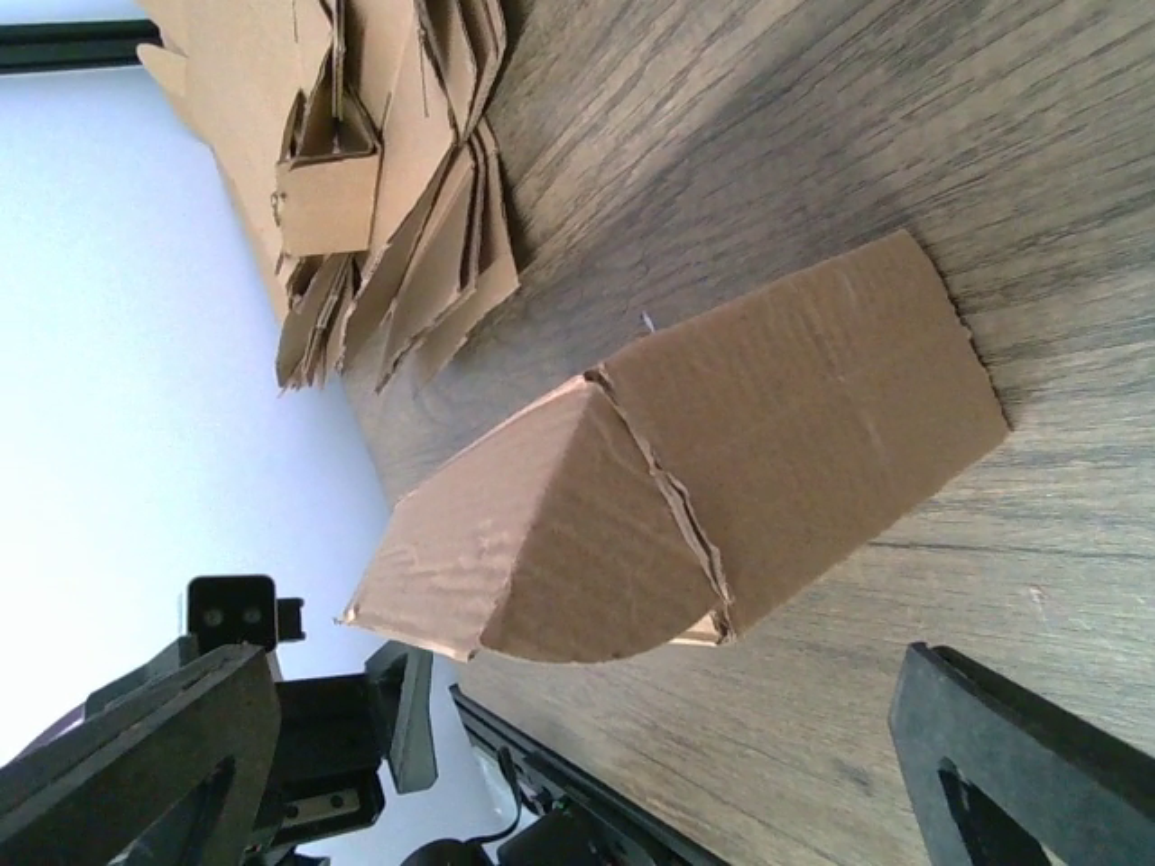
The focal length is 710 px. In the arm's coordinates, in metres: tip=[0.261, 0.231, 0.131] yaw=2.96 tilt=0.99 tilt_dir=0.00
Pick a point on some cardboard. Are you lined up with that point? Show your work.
Cardboard: pixel (652, 506)
Where the gripper would land if lowered straight down: (1050, 419)
Offset right in the picture ≈ -0.019 m
Offset up in the picture ≈ 0.007 m (measured in the arm's xy plane; from this camera angle, the point appears below the landing spot)
Picture right, in the arm's axes = (cos(yaw), sin(yaw)) = (cos(2.96), sin(2.96)) = (-0.984, 0.181)
Picture up, in the arm's axes = (-sin(yaw), cos(yaw)) = (-0.181, -0.984)
Move = offset right · picture right + offset up · picture up = -0.019 · (-0.984, 0.181) + 0.007 · (-0.181, -0.984) = (0.017, -0.010) m
New position = tip + move = (0.261, 0.231) + (0.017, -0.010) = (0.278, 0.221) m
Length of the move = √(0.017² + (-0.010)²) = 0.01972 m
Lined up (within 0.02 m)? 0.01972 < 0.02, so yes
